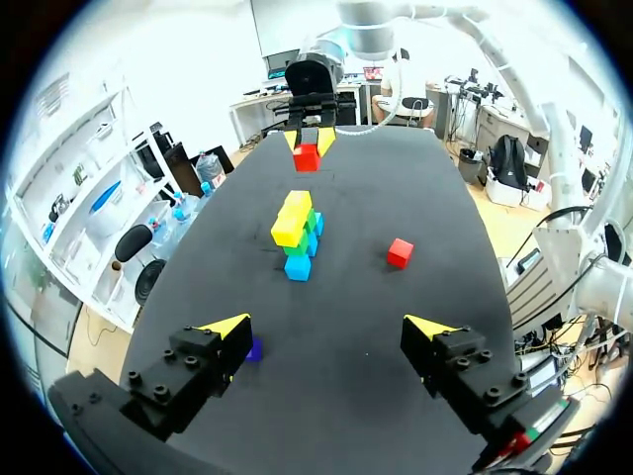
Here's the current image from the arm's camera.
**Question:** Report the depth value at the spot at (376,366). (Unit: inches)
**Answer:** The distance between the lens and the spot at (376,366) is 8.8 inches.

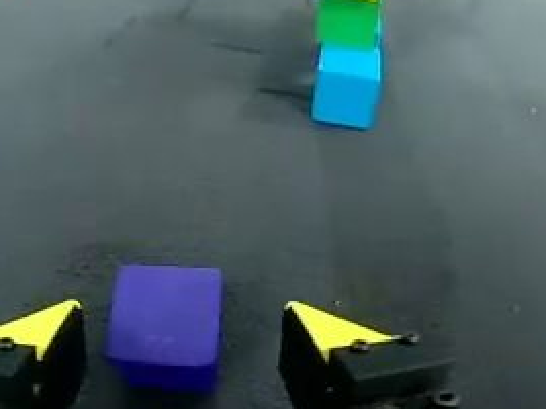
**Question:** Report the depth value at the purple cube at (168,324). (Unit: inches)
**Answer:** The distance between the lens and the purple cube at (168,324) is 4.4 inches.

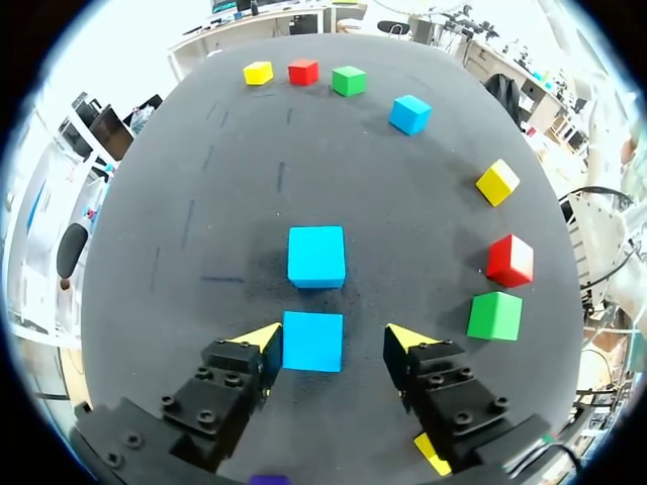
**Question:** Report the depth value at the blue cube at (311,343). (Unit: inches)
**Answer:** The distance between the lens and the blue cube at (311,343) is 3.8 inches.

